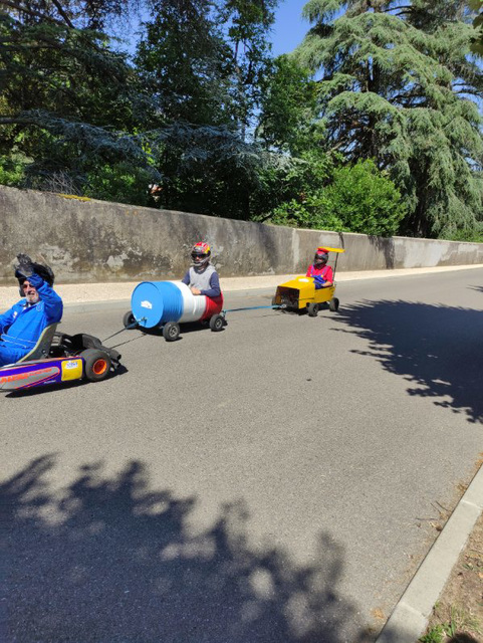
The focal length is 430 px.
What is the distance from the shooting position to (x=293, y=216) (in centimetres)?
1830

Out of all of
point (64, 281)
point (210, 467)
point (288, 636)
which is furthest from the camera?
point (64, 281)

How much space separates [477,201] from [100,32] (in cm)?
2424

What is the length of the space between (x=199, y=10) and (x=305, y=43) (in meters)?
12.9

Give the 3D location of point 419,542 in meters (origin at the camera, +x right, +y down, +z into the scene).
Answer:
(1.19, 1.47, 2.87)

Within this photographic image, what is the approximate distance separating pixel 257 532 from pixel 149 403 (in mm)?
2240

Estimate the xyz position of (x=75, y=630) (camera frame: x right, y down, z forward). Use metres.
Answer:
(-0.80, 1.50, 2.09)

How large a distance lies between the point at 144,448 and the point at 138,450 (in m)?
0.06

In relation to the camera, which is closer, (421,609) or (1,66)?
(421,609)

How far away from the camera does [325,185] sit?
23.5 meters

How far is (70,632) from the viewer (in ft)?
6.81

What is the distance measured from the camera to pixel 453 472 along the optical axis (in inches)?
148

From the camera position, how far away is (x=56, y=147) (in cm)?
1370

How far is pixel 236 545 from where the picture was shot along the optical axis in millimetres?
2732

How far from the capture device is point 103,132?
522 inches

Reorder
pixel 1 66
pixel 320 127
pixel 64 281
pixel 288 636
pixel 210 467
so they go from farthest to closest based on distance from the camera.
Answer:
pixel 320 127, pixel 1 66, pixel 64 281, pixel 210 467, pixel 288 636

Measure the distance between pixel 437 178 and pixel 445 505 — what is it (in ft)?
85.0

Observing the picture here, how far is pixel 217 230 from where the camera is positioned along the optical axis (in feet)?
44.3

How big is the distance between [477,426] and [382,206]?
58.8ft

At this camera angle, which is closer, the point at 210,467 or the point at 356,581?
the point at 356,581

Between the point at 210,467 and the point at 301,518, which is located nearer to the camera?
the point at 301,518

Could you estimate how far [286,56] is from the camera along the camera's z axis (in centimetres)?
1723

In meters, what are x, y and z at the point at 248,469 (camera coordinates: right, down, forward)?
(0.06, 1.23, 3.55)
